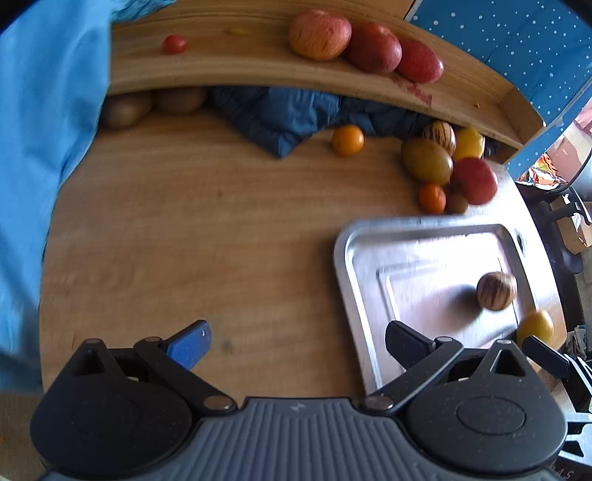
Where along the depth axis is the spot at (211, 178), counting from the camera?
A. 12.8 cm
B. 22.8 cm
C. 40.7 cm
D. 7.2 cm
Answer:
B.
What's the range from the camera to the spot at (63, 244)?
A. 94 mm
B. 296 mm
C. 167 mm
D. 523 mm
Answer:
C.
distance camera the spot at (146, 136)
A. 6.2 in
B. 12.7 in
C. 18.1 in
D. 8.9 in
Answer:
D.
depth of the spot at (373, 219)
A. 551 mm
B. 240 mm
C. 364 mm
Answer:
B.
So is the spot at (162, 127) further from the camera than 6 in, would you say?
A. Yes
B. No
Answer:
A.
